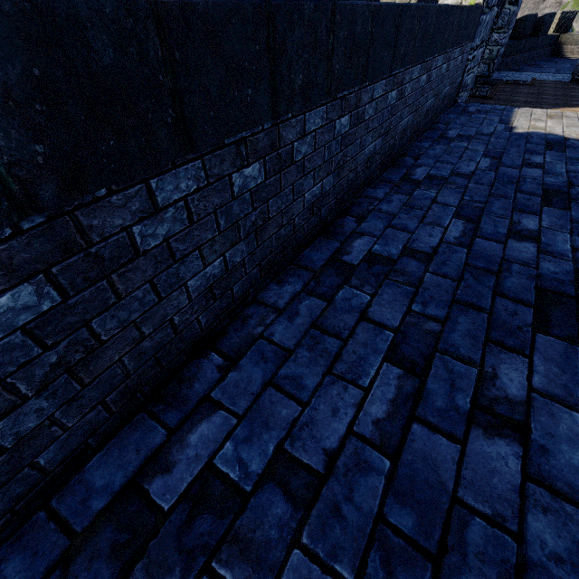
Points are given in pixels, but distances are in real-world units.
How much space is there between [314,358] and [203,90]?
5.14 ft

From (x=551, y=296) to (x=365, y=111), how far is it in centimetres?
233

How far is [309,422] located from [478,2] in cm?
861

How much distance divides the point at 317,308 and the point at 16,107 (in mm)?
1819

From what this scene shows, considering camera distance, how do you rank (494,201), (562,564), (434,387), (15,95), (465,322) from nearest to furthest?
(15,95) → (562,564) → (434,387) → (465,322) → (494,201)

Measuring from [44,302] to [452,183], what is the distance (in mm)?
4333

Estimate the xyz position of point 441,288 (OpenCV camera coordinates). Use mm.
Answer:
(1237, -11, 2350)

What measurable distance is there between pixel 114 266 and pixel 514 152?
574cm

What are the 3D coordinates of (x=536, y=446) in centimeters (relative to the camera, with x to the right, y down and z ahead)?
(126, 80, 148)

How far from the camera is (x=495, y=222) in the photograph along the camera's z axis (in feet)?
10.0

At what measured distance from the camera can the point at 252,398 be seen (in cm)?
170

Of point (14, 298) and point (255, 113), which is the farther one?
point (255, 113)

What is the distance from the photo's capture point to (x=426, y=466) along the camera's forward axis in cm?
143

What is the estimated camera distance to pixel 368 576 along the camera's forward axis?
1.15 meters

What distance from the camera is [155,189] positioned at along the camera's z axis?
1.29 metres

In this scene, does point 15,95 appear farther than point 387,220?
No

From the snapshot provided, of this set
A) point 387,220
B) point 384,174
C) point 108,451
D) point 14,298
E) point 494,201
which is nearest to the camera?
point 14,298

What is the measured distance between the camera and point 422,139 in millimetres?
5059

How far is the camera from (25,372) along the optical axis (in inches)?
44.1

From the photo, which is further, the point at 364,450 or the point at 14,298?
the point at 364,450

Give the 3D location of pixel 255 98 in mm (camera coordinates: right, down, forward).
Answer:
(-187, -1054, 1595)

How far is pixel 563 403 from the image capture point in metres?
1.64

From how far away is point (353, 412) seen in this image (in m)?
1.64
